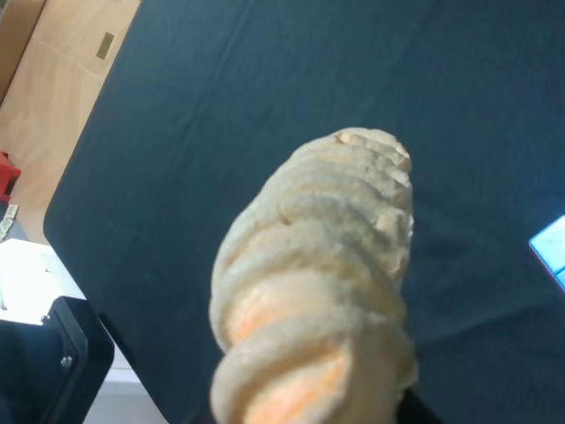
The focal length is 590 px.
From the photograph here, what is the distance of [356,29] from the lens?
1.406 feet

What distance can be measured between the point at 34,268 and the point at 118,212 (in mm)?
1421

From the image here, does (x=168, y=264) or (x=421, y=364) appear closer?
(x=421, y=364)

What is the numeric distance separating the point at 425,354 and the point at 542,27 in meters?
0.190

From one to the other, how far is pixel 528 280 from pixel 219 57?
0.361m

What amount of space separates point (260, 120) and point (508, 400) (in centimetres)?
28.1

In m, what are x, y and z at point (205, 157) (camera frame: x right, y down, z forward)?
(-0.069, -0.049, 0.528)

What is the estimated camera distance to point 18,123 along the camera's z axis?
14.494 ft

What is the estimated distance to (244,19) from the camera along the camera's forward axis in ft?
1.770

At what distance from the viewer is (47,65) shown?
4.318 m

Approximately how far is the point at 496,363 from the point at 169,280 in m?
0.300

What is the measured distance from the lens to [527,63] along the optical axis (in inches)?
12.95

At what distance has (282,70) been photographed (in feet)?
1.561

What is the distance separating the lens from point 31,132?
4190 mm

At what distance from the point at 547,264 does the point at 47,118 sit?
167.21 inches

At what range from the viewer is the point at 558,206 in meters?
0.298

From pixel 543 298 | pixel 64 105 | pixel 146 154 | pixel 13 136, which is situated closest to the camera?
pixel 543 298

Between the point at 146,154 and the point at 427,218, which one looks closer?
the point at 427,218

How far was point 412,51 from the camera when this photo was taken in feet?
1.271

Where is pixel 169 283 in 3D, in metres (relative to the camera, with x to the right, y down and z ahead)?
(-0.099, 0.062, 0.519)

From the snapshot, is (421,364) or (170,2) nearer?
(421,364)

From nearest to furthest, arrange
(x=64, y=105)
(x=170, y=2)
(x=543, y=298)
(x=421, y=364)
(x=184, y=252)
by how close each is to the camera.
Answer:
(x=543, y=298) < (x=421, y=364) < (x=184, y=252) < (x=170, y=2) < (x=64, y=105)

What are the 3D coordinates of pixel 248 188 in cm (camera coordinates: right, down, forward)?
(-2.6, -1.8, 46.4)
